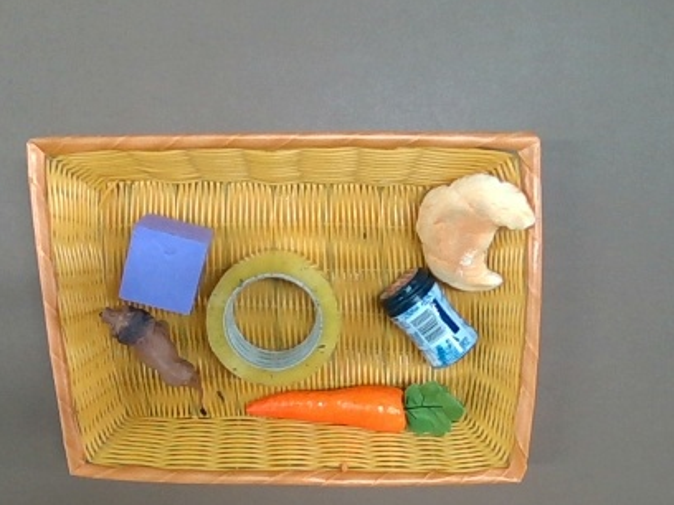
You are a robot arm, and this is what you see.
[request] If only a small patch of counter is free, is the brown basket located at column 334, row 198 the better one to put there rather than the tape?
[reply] no
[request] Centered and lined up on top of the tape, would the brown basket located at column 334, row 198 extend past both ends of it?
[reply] yes
